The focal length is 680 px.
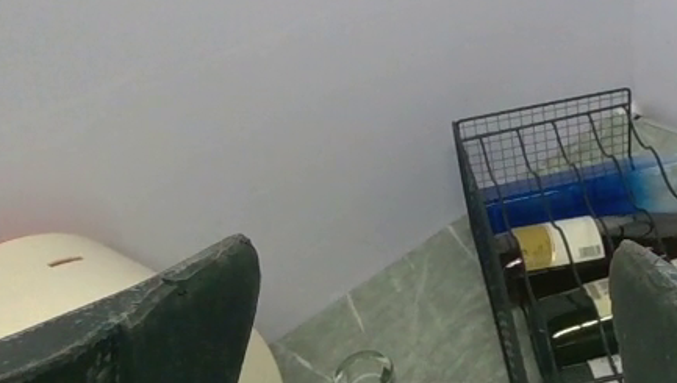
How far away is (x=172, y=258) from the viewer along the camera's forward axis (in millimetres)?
639

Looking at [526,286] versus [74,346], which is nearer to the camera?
[74,346]

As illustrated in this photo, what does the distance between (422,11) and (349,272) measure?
0.292 m

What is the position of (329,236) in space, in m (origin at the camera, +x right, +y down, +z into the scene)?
(-0.007, 0.047, 0.722)

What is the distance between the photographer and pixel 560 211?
0.690 m

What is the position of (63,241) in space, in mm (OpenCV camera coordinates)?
(-196, 36, 534)

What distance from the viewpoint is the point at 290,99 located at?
64.2cm

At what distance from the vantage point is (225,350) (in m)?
0.134

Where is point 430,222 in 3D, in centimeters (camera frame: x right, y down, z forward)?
(11.1, 3.7, 79.6)

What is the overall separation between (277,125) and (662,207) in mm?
409

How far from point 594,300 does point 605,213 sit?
0.161 meters

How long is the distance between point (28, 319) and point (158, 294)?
366mm

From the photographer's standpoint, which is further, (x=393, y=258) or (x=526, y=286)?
(x=393, y=258)

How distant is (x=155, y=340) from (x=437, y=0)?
639mm

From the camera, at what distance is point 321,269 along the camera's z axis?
73.2 centimetres

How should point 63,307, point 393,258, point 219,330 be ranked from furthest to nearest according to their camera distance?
point 393,258 → point 63,307 → point 219,330

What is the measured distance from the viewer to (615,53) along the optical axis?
34.70 inches

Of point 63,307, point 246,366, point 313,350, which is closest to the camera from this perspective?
point 63,307

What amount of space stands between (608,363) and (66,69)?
46.7cm

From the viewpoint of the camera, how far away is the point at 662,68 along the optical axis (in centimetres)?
87.6

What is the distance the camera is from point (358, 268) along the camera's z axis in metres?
0.760

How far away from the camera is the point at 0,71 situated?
51.6cm

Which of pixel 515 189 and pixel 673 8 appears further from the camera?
pixel 673 8
